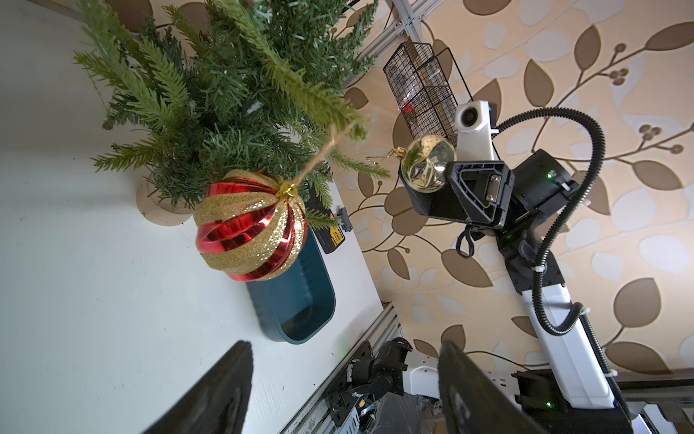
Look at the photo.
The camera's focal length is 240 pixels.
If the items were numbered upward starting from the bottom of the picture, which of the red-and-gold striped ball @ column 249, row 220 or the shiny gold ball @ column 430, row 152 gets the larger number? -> The shiny gold ball.
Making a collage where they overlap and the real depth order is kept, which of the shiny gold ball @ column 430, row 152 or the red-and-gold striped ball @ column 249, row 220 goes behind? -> The shiny gold ball.
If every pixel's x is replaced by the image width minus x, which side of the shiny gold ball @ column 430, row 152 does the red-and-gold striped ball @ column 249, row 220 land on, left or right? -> Right.
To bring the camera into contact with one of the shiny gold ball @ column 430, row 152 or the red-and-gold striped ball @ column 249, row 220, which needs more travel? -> The shiny gold ball.
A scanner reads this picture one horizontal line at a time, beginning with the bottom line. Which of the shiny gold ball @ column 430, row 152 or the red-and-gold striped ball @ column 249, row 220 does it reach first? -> The red-and-gold striped ball.
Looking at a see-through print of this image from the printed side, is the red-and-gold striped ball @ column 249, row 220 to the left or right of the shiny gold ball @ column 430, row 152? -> Left.
